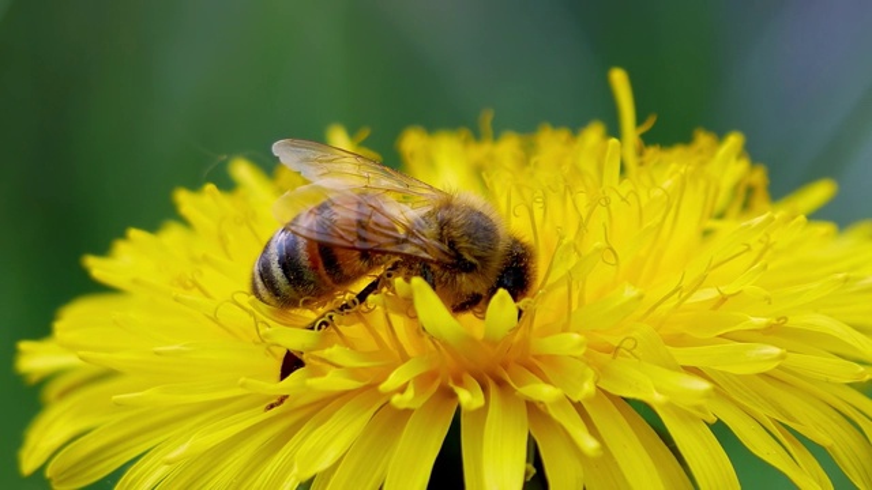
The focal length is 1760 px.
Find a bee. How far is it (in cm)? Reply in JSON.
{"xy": [383, 234], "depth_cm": 8.2}
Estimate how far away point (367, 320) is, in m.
0.09
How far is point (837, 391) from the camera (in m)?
0.08
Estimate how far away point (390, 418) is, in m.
0.08
